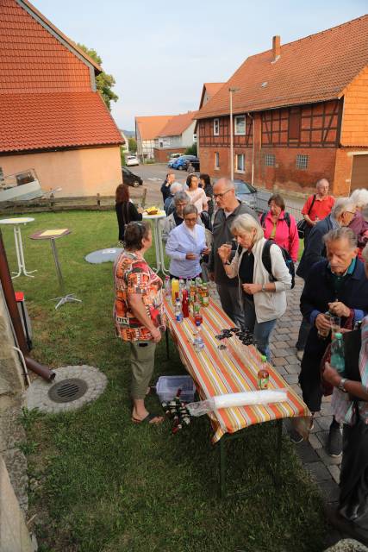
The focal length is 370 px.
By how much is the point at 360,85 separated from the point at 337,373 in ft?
70.1

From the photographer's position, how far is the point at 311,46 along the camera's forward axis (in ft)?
81.2

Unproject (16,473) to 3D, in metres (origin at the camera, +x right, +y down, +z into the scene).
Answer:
(-1.57, 1.85, 3.47)

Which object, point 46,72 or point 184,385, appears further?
point 46,72

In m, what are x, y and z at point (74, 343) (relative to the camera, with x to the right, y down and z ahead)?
(-1.71, 1.06, 5.76)

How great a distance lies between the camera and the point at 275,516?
9.56 feet

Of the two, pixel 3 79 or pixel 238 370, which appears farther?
pixel 3 79

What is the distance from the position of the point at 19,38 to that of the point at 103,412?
67.1 ft

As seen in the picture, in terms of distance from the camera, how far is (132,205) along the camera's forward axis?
744cm

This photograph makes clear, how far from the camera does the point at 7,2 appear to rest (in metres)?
17.7

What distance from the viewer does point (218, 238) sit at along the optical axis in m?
4.95

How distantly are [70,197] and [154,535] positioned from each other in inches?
703

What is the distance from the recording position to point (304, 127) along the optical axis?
22.3 metres

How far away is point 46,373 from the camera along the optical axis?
4.84 meters

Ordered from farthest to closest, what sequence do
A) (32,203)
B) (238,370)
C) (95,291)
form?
(32,203) > (95,291) > (238,370)

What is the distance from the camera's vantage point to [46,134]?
59.4 ft

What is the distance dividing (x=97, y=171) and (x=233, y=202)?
16.1m

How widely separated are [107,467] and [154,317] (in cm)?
145

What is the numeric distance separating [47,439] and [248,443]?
6.80ft

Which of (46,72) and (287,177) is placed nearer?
(46,72)

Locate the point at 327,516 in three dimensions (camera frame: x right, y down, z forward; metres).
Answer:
(1.12, 1.87, 2.88)

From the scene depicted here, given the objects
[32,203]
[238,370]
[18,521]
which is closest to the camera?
[18,521]

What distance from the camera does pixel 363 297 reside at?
123 inches
